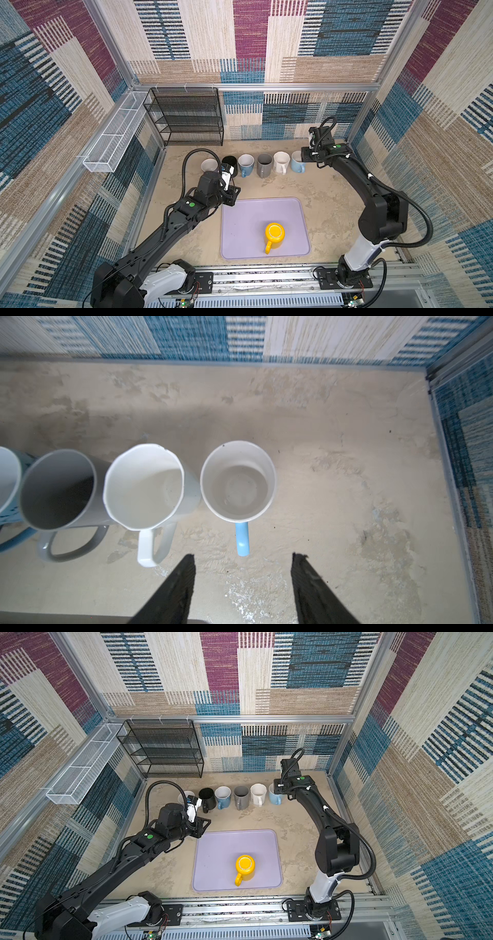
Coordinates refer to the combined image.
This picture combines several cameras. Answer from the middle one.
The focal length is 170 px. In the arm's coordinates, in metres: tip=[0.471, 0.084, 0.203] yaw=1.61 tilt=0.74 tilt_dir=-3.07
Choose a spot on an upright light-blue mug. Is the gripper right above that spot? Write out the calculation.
Upright light-blue mug: pixel (238, 481)
Spot straight below the gripper: (244, 544)
Error right in the picture ≈ -0.010 m
Error up in the picture ≈ 0.079 m
Picture right, in the arm's axes = (cos(yaw), sin(yaw)) = (cos(1.61), sin(1.61)) = (-0.039, 0.999)
Picture up, in the arm's axes = (-sin(yaw), cos(yaw)) = (-0.999, -0.039)
Move = error right · picture right + error up · picture up = -0.010 · (-0.039, 0.999) + 0.079 · (-0.999, -0.039) = (-0.079, -0.013) m
Goal = tip + move = (0.471, 0.084) + (-0.079, -0.013) = (0.392, 0.071) m
Distance to move = √((-0.079)² + (-0.013)²) = 0.080 m
Lined up (within 0.02 m)? 0.080 ≥ 0.02, so no
